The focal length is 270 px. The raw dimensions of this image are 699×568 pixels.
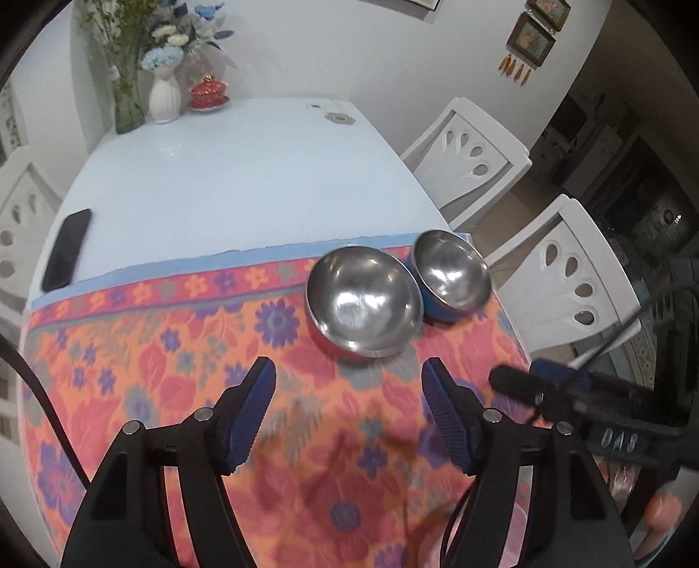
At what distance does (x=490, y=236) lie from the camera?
1823mm

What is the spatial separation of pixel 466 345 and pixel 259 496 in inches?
11.95

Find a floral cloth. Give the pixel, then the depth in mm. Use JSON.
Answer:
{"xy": [174, 349], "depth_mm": 239}

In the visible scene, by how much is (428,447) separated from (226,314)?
26.8cm

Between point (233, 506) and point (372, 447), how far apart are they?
0.505 feet

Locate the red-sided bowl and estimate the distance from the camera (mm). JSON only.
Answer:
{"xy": [365, 299], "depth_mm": 304}

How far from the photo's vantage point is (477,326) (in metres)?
0.350

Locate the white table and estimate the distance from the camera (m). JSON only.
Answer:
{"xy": [245, 174], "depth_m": 0.417}

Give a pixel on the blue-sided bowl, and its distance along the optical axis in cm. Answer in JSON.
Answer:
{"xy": [452, 275], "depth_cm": 34.6}

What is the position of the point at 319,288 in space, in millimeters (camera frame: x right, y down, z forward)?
(-27, -4, 266)

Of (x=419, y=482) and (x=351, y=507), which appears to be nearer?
(x=351, y=507)

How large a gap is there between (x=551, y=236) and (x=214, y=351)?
0.703m

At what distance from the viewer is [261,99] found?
61.9 centimetres

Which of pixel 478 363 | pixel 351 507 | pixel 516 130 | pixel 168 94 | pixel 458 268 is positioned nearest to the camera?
pixel 351 507

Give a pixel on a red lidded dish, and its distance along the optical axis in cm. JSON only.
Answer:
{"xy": [208, 92], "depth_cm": 47.4}

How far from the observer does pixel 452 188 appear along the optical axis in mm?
690

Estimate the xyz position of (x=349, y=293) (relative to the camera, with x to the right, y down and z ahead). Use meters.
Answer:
(0.003, 0.002, 0.299)

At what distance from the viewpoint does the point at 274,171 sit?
437 mm

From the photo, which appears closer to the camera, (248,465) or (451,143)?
(248,465)

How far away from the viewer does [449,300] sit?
0.332 m

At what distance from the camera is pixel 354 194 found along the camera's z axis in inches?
17.66

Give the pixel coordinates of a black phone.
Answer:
[65,249]

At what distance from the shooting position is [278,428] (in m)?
0.230
